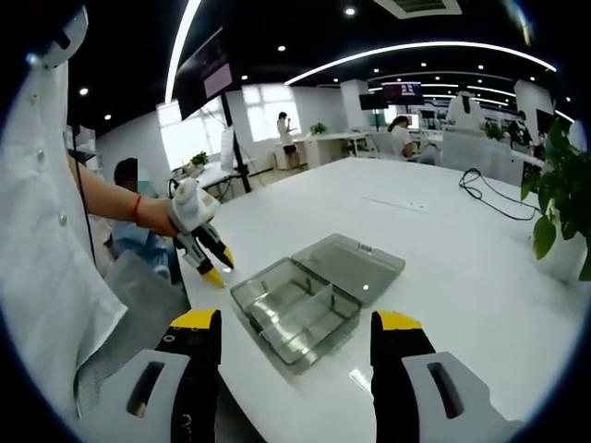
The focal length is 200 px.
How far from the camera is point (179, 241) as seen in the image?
0.951 feet

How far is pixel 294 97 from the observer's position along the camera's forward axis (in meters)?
5.024

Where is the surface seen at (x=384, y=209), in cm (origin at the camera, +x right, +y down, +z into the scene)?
(24.8, -4.4, 50.7)

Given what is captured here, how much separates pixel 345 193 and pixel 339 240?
0.344m

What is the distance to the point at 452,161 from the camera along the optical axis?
2.891ft

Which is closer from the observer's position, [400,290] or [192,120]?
[400,290]

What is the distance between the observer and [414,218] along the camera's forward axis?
437 millimetres

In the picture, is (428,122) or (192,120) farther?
(428,122)

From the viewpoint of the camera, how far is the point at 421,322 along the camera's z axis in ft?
0.663

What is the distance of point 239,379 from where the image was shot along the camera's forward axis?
0.599 ft

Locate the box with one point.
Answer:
(295,310)

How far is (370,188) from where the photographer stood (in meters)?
0.669

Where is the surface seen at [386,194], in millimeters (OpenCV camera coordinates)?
(304, -106, 602)

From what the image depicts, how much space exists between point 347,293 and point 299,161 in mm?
4739

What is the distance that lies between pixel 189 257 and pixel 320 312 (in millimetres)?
232

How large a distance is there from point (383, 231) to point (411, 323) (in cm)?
37.9

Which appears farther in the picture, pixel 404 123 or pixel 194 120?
pixel 194 120

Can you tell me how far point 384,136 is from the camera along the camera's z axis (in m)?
1.840
